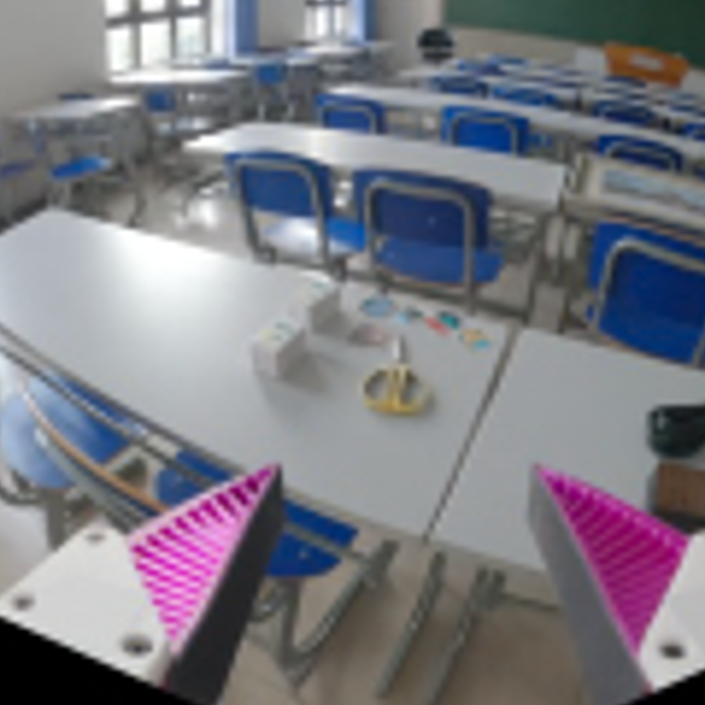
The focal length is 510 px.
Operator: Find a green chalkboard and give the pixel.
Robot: column 637, row 2
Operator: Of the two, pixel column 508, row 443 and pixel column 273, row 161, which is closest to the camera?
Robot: Pixel column 508, row 443.
